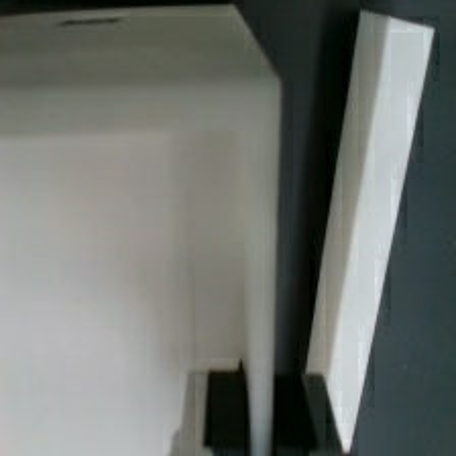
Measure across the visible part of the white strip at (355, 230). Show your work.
True size ~ 3.4 cm
Edge pixels: (327, 226), (392, 237)
Apparent size = sqrt((392 - 327)**2 + (237 - 226)**2) = 66 px
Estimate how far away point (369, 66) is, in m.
0.15
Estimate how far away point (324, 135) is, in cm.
17.8
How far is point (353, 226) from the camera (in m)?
0.16
